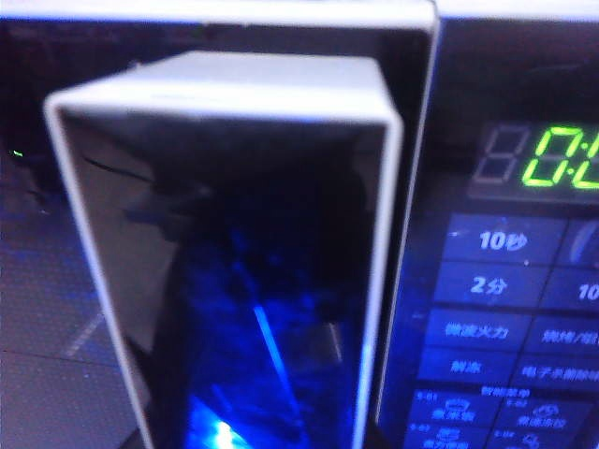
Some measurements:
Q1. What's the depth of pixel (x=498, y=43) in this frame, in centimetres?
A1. 8.3cm

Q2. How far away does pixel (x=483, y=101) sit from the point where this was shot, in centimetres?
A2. 8.8cm

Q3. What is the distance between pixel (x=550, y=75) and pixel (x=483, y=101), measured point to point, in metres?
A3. 0.013m

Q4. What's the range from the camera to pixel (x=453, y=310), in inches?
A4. 4.6in

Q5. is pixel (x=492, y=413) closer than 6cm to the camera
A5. no

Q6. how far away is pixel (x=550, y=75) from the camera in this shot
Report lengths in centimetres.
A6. 8.4cm

